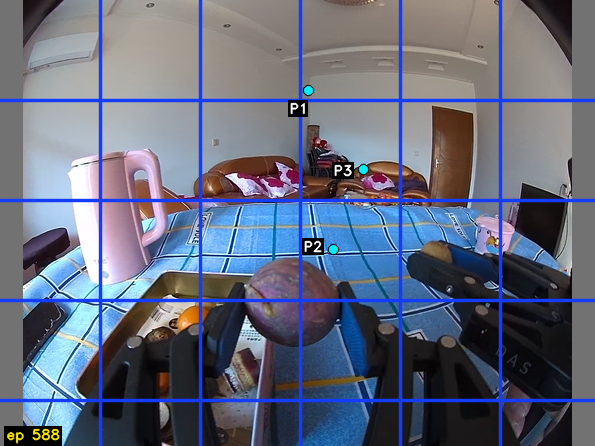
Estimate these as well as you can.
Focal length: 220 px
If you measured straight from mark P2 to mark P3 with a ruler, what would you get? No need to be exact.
roughly 374 cm
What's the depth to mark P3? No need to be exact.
roughly 379 cm
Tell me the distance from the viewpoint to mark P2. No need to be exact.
roughly 39 cm
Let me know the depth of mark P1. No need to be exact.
roughly 421 cm
